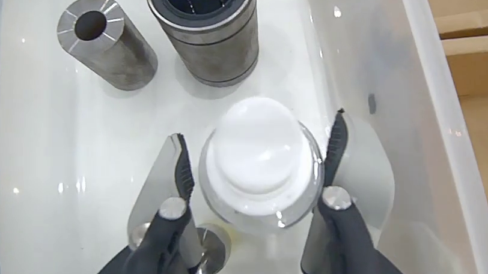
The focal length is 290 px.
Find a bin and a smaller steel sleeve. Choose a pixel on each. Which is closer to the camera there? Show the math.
Bin: pixel (418, 81), depth ≈ 9.6 cm
Smaller steel sleeve: pixel (107, 44), depth ≈ 15.0 cm
Comparison: 9.6 < 15.0
Closer to the camera: bin
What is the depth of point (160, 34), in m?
0.206
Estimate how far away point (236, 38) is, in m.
0.145
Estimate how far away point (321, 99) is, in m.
0.193
